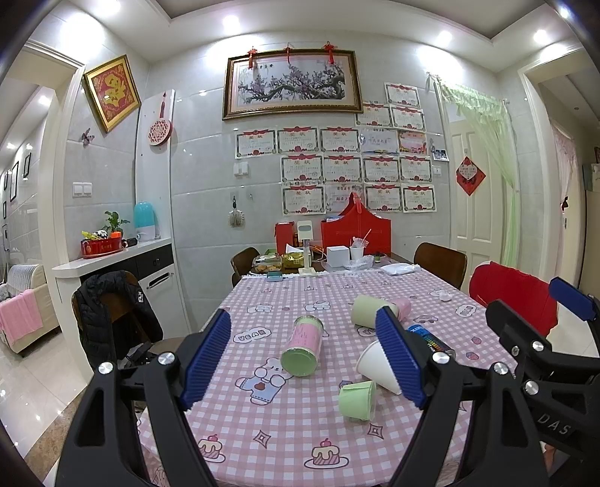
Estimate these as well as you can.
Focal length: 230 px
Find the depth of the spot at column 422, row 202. It's roughly 149cm from the lens.
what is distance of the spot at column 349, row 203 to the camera The spot at column 349, row 203 sits about 149cm away.
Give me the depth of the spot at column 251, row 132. Somewhere near 141cm.
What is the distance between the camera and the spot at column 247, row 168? Roughly 145cm.
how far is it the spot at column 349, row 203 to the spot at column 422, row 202 Straight line: 56cm.
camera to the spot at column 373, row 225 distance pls It's about 130cm away.
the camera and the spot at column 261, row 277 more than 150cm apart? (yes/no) no
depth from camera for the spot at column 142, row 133 It's roughly 135cm from the lens.
